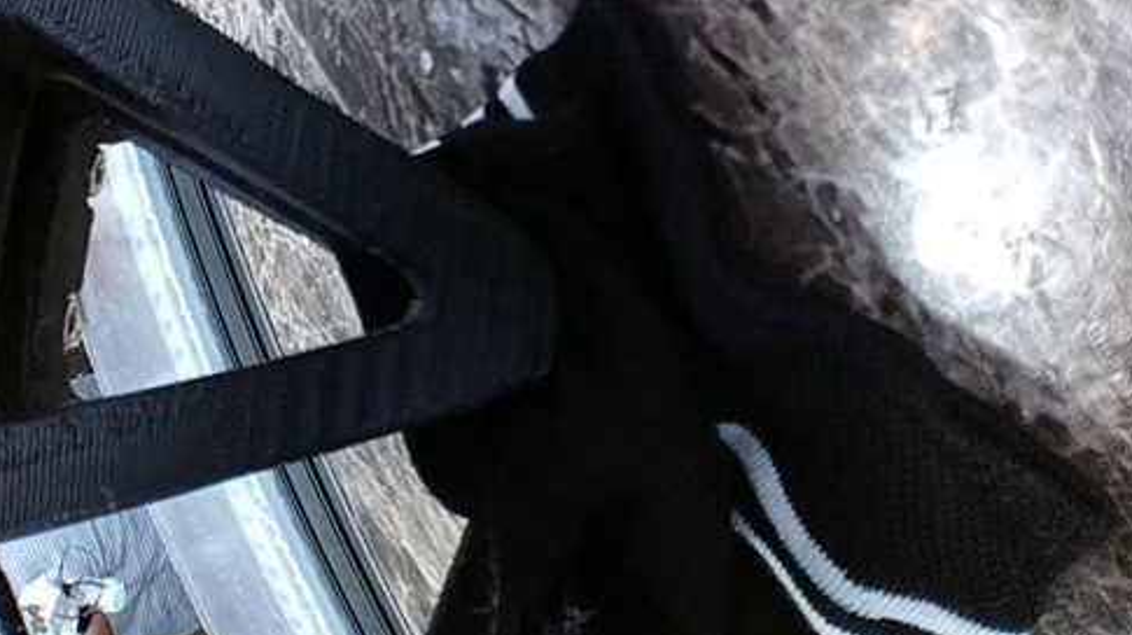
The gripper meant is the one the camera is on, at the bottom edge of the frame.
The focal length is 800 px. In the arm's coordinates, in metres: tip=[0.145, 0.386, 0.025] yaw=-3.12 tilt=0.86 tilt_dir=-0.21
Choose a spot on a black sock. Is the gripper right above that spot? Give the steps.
Black sock: at (855, 510)
Going straight down, the gripper lands at: (607, 559)
Offset right in the image ≈ 0.036 m
Offset up in the image ≈ 0.030 m
Image right, in the arm's axes = (cos(yaw), sin(yaw)) = (cos(-3.12), sin(-3.12)) = (-1.000, -0.022)
Image up, in the arm's axes = (-sin(yaw), cos(yaw)) = (0.022, -1.000)
Move = offset right * image right + offset up * image up = 0.036 * (-1.000, -0.022) + 0.030 * (0.022, -1.000) = (-0.035, -0.031) m
Goal = tip + move = (0.145, 0.386) + (-0.035, -0.031) = (0.110, 0.355) m
Length of the move = sqrt((-0.035)^2 + (-0.031)^2) = 0.047 m
Lined up (within 0.02 m)? 0.047 >= 0.02, so no
